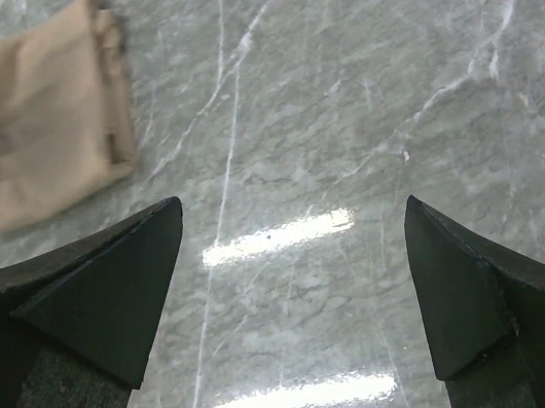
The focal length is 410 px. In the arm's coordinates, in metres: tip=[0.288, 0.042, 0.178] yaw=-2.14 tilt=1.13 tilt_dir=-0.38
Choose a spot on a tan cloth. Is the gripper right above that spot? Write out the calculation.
Tan cloth: at (48, 84)
Going straight down, the gripper lands at: (385, 228)
Offset right in the picture ≈ -0.354 m
Offset up in the picture ≈ 0.158 m
Picture right, in the arm's axes = (cos(yaw), sin(yaw)) = (cos(-2.14), sin(-2.14)) = (-0.539, -0.842)
Picture up, in the arm's axes = (-sin(yaw), cos(yaw)) = (0.842, -0.539)
Move = offset right · picture right + offset up · picture up = -0.354 · (-0.539, -0.842) + 0.158 · (0.842, -0.539) = (0.324, 0.213) m
New position = tip + move = (0.288, 0.042) + (0.324, 0.213) = (0.612, 0.255) m
Length of the move = √(0.324² + 0.213²) = 0.388 m
Lined up (within 0.02 m)? 0.388 ≥ 0.02, so no
